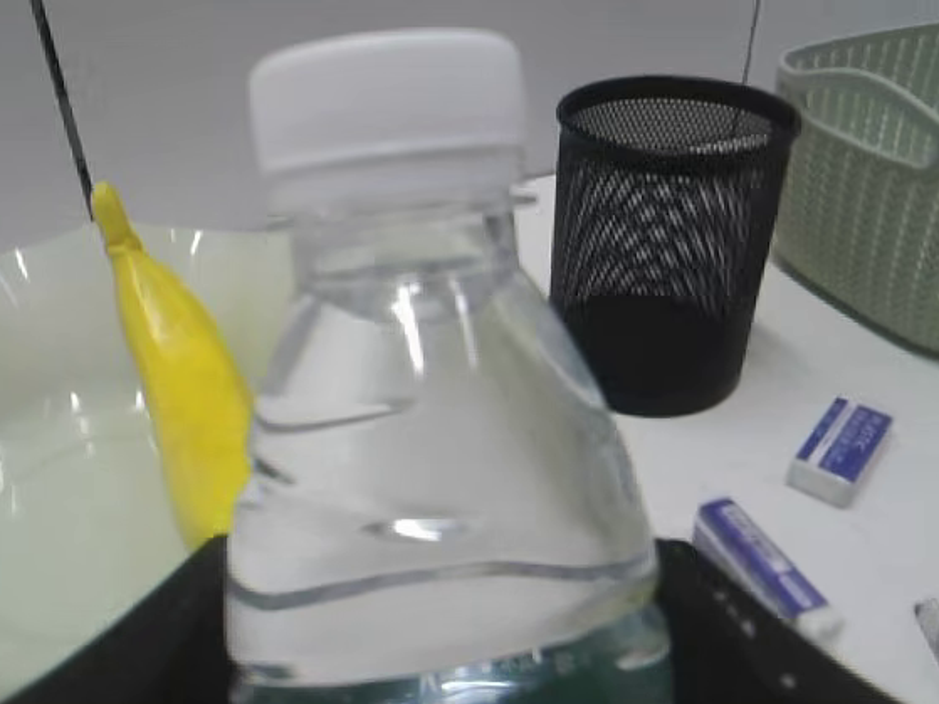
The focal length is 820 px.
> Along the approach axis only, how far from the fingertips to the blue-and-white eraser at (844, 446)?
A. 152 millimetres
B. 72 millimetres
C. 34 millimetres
A.
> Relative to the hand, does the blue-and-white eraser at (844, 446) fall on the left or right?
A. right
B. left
A.
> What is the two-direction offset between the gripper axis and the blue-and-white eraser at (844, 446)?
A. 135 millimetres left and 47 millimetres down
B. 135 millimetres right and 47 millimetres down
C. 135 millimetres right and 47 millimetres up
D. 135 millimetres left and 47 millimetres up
B.
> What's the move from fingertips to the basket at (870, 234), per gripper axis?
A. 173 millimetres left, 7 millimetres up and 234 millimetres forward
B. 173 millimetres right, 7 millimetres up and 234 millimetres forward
B.
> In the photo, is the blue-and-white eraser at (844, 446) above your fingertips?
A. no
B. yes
B.
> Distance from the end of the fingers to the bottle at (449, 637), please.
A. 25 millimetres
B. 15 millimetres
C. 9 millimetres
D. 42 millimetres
D.
